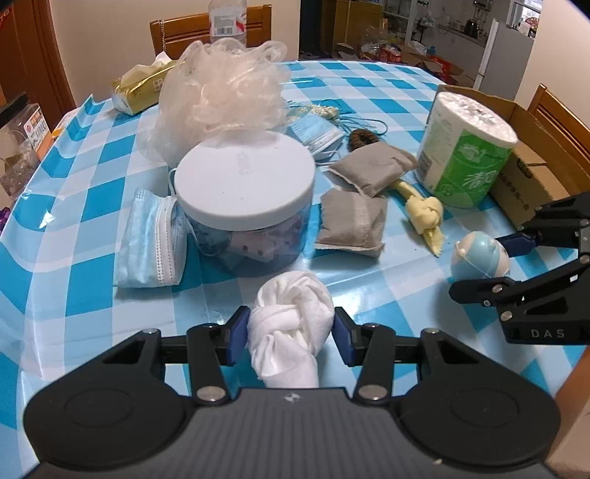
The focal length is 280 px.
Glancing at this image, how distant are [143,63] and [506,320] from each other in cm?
223.1

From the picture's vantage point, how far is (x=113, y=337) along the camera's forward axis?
17.3 cm

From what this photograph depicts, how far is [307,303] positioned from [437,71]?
11.777 feet

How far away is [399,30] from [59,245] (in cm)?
454.1

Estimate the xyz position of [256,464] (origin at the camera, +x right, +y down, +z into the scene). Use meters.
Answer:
(-0.007, 0.040, 0.039)

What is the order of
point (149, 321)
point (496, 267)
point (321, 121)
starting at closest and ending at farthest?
point (496, 267) < point (149, 321) < point (321, 121)

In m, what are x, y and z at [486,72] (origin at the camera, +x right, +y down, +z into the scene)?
(1.648, -1.492, 1.528)

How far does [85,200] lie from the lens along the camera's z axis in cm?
25.9

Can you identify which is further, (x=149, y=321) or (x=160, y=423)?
(x=149, y=321)

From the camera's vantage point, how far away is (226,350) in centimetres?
9.8

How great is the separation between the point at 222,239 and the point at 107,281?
125 millimetres

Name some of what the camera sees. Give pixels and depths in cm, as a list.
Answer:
- tissue pack (140,88): 35.8 cm
- white lid (242,191): 16.8 cm
- knotted white cloth (292,324): 13.4 cm

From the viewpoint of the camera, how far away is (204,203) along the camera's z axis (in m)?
0.160

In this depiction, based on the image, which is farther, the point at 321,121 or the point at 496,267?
the point at 321,121

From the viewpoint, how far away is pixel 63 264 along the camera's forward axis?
0.207 m

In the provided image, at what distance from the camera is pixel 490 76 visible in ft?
4.892

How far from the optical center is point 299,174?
179mm

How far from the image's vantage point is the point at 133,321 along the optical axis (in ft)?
0.601
